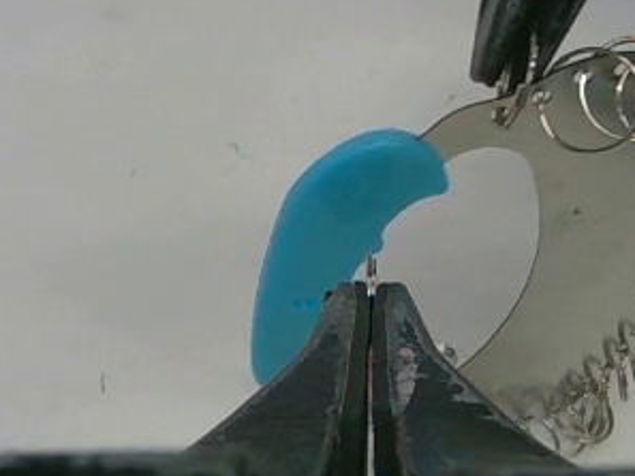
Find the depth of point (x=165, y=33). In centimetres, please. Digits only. 51.8
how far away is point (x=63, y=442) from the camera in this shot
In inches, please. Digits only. 13.8
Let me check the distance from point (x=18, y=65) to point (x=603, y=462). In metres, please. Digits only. 0.430
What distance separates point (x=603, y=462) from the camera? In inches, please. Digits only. 11.0
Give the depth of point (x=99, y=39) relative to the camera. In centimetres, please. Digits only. 53.2
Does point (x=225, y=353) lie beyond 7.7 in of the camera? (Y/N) Y
